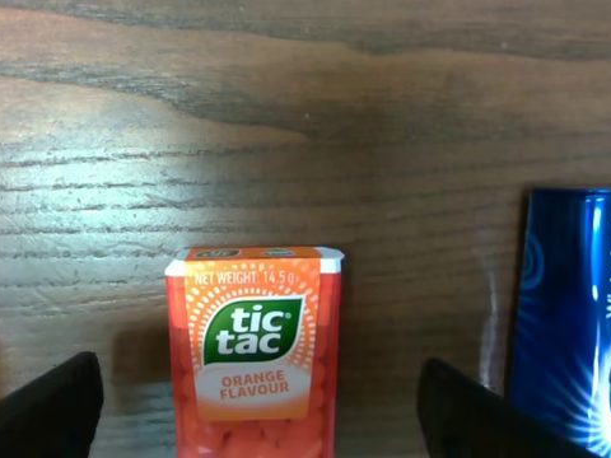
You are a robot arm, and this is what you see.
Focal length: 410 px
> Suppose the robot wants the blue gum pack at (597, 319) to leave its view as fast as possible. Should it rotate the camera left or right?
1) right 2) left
2
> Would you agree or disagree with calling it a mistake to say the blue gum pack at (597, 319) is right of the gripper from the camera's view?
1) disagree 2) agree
1
